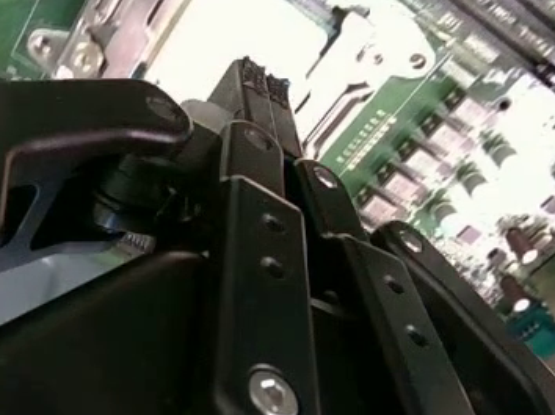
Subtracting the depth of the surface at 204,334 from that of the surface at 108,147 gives 1 inch.
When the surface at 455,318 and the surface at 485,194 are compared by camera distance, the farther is the surface at 485,194.
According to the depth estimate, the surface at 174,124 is 5 inches from the camera.
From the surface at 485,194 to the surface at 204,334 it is 6 inches.
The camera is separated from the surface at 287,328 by 3 inches.
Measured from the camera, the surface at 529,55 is 7 inches away.
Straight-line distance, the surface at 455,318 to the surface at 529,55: 4 inches.
